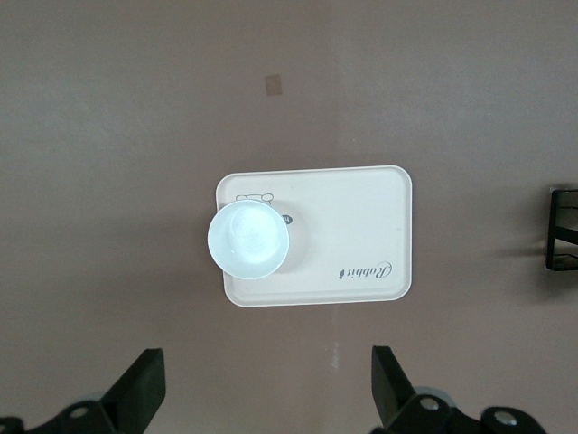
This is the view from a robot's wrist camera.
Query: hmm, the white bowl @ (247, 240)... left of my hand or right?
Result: left
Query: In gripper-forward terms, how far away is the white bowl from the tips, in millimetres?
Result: 391 mm
